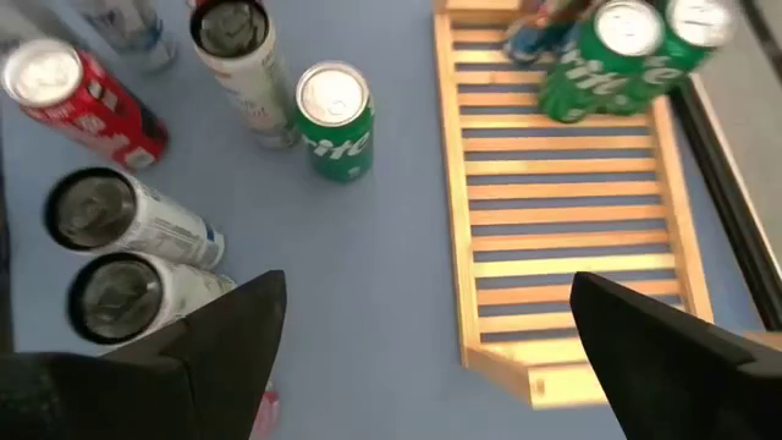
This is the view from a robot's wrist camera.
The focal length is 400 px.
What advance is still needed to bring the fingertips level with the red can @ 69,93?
20.7 cm
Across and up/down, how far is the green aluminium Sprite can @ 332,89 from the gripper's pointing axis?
left: 6.1 cm / up: 4.4 cm
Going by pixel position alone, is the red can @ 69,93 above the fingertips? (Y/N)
Y
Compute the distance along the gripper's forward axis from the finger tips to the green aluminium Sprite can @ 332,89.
23.0 cm
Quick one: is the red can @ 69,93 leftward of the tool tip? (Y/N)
Y
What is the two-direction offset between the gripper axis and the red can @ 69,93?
left: 25.2 cm / up: 4.3 cm
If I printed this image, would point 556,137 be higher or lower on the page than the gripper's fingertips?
higher
